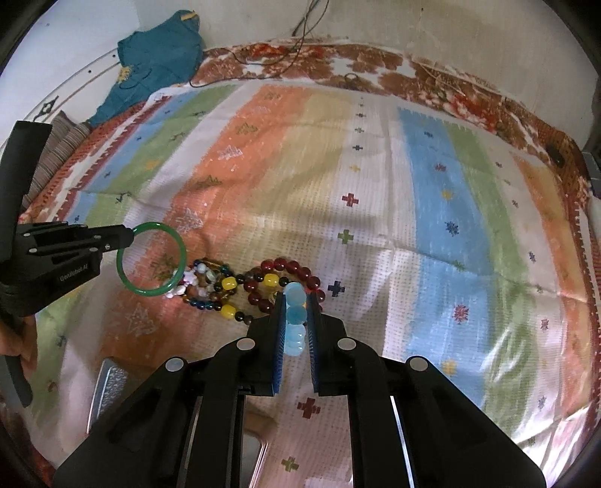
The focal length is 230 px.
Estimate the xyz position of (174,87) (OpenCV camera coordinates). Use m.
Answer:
(-0.389, -0.490, 0.514)

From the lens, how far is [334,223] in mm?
251

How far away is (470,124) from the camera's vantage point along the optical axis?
1.360ft

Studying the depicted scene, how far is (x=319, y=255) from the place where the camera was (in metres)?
0.23

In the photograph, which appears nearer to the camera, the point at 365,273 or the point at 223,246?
the point at 365,273

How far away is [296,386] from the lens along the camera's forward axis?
0.17 meters

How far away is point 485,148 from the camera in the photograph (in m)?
0.37

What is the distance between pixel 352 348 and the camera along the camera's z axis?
0.228ft

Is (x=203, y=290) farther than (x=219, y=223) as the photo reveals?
No

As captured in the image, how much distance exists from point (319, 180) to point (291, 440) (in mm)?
287

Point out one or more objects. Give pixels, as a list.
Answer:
- light blue bead bracelet [294, 319]

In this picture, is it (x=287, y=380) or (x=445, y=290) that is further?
(x=445, y=290)

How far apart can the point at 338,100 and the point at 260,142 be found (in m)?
0.22

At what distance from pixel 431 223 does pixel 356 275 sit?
126 millimetres

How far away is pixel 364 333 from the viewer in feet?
0.63

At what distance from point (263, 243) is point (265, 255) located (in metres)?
0.01

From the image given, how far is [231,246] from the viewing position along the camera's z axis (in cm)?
24.5

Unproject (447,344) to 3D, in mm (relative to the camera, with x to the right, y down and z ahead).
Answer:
(148, 99, 181)
